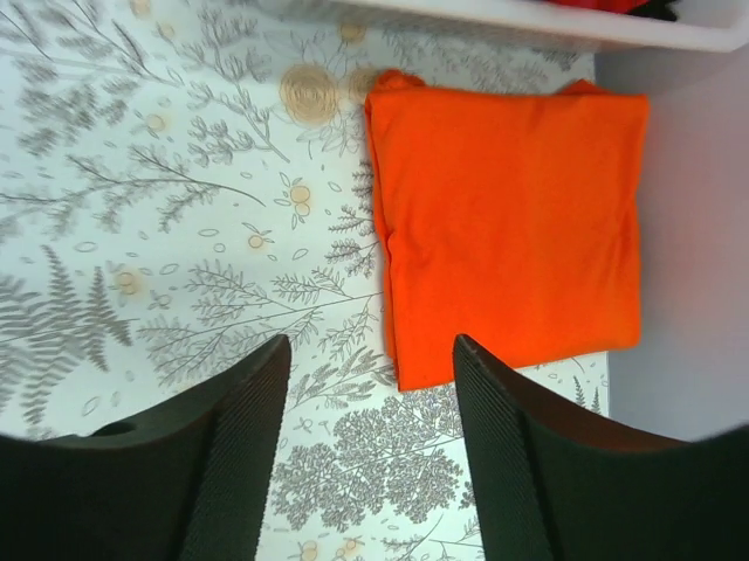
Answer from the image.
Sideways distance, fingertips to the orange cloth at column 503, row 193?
Right: 91 mm.
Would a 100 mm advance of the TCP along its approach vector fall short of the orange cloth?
Yes.
